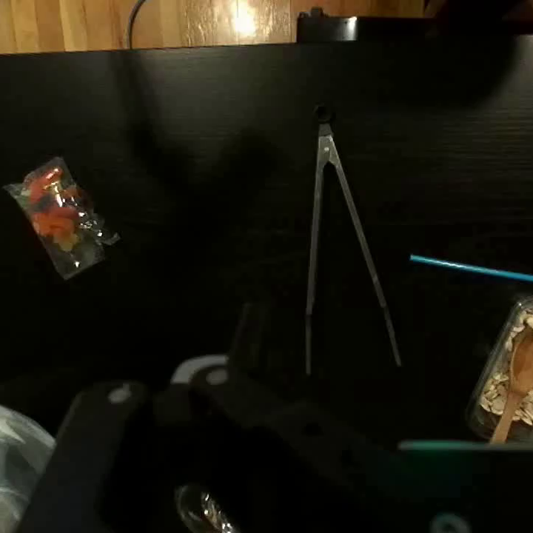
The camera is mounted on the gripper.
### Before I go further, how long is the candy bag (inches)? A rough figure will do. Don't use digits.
Six inches

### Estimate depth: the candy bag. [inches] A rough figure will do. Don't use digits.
Twenty-seven inches

